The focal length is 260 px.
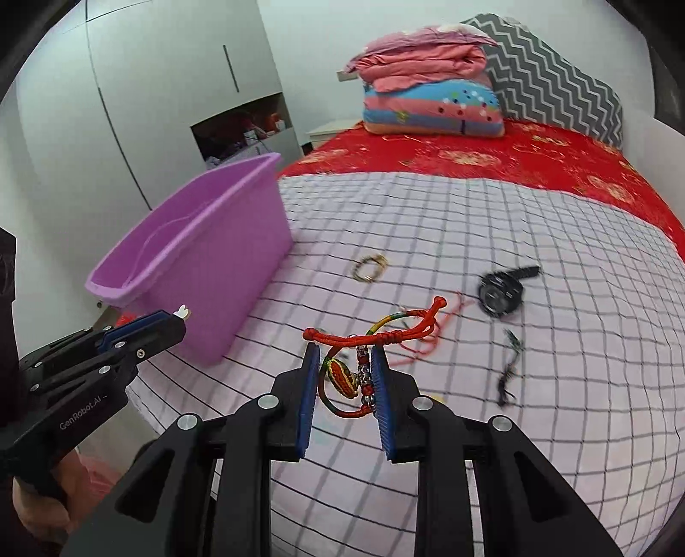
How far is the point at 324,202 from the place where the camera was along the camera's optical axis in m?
0.622

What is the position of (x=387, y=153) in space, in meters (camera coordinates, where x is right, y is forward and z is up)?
(0.157, 0.858, 0.505)

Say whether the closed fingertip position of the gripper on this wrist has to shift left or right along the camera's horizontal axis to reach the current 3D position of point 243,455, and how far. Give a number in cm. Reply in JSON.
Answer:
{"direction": "left", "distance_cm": 2.7}

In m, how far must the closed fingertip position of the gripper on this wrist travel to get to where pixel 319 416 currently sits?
0.182

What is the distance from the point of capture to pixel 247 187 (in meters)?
0.328

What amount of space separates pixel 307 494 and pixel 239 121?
260.6 centimetres

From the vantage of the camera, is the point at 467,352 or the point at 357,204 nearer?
the point at 467,352

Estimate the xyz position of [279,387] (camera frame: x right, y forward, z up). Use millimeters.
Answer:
(-23, 88, -34)

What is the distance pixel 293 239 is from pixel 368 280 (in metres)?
0.207

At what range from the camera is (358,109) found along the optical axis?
5.801 feet

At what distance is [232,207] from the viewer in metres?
0.320

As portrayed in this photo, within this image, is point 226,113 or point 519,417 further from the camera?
point 226,113

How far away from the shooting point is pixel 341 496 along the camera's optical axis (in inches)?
8.01

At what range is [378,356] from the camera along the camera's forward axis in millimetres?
108

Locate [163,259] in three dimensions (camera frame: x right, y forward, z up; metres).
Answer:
(-0.186, 0.223, 0.034)

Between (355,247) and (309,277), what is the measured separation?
0.103m

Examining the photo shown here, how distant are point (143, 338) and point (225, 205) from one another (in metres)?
0.229

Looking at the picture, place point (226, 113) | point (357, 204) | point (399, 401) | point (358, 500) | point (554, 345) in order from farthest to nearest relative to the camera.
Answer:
point (226, 113), point (357, 204), point (554, 345), point (358, 500), point (399, 401)

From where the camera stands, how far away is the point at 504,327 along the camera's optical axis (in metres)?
0.300

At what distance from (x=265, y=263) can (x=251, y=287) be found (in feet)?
0.167

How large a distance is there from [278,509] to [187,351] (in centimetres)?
24.6

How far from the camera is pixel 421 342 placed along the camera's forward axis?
31.7cm

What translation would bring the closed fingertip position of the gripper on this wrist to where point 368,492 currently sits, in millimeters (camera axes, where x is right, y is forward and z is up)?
(23, 74, -159)

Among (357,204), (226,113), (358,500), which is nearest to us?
(358,500)

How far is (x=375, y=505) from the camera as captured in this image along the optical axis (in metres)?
0.191

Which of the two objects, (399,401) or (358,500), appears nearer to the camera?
(399,401)

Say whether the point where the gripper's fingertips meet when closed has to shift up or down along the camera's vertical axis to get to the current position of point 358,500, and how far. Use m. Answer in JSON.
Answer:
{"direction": "down", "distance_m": 0.167}
